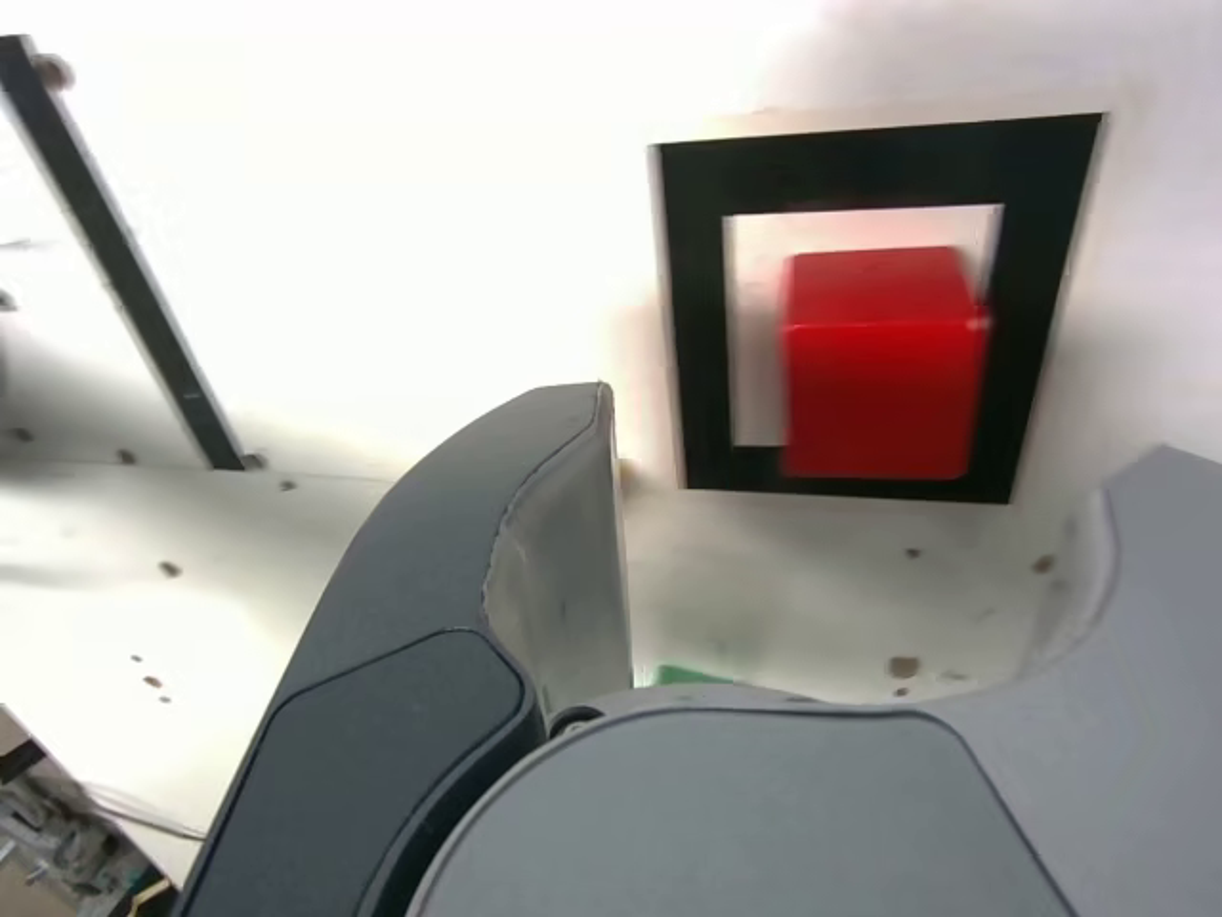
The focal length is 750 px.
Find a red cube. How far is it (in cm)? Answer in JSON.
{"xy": [884, 333], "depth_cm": 15.4}
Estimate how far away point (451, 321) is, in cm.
22.5
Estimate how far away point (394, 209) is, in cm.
20.7
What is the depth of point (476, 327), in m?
0.224
